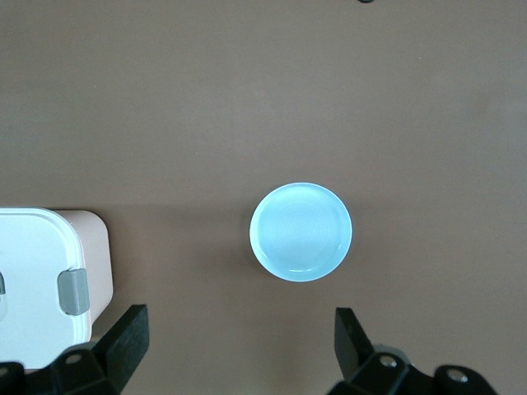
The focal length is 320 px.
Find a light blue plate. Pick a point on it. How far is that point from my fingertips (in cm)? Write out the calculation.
Where the fingertips would meet: at (244, 314), depth ≈ 16.4 cm
Light blue plate: at (300, 230), depth ≈ 58.5 cm
Ahead = object depth − fingertip depth = 58.5 − 16.4 = 42.1 cm
Right of the fingertips ≈ 7.6 cm
Down from the fingertips ≈ -0.1 cm
Distance = √(ahead² + right² + down²) = √(42.1² + 7.6² + (-0.1)²) = 42.8 cm
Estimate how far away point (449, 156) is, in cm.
57.0
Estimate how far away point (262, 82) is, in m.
0.552
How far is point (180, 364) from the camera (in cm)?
62.6
